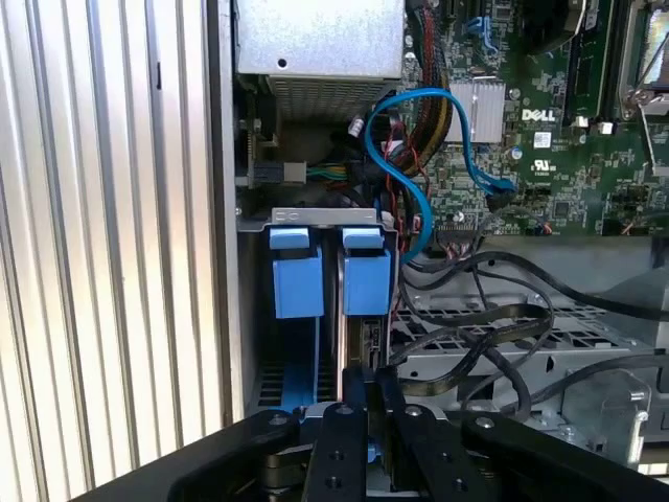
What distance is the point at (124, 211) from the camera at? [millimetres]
312 mm.
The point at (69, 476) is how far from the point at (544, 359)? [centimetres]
38.2 cm.
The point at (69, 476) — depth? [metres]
0.341 m.
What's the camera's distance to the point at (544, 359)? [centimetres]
26.3 cm.
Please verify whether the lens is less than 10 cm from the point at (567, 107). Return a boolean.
False
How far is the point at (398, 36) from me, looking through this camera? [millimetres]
154 mm.
